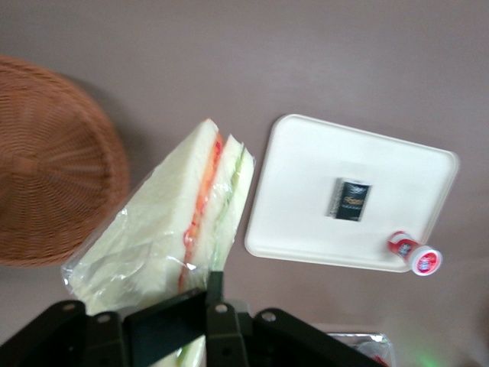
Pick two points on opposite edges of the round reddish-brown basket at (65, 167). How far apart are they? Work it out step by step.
Real size ≈ 26.6 cm
Edges: (64, 79), (64, 259)
Size in pixels = 259 − 79 = 180 px
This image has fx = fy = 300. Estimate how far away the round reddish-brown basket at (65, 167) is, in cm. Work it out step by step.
Distance from the camera = focal length × real size ÷ size in pixels = 300 × 26.6 ÷ 180 = 44.3 cm
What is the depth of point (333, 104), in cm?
50.3
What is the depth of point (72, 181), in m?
0.46
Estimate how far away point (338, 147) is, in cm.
52.8
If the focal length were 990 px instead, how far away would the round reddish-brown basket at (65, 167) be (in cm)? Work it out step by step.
Distance from the camera = focal length × real size ÷ size in pixels = 990 × 26.6 ÷ 180 = 146.3 cm
